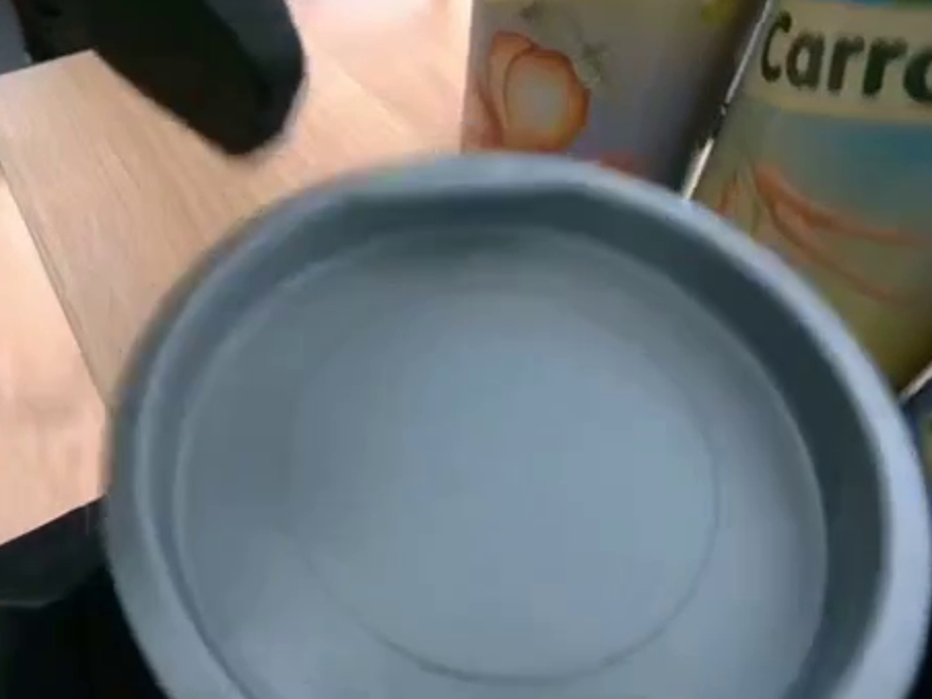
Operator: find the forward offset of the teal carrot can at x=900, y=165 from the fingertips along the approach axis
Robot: I'd say 14 mm.
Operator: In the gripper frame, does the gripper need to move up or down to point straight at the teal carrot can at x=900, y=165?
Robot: Move the gripper up.
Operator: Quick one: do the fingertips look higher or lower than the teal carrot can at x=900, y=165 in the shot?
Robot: The fingertips are lower in the shot.
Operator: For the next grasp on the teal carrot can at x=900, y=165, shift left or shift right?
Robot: It's right for the teal carrot can at x=900, y=165.
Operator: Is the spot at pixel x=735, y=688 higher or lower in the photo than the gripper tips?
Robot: In the photo, the spot at pixel x=735, y=688 appears lower than the gripper tips.
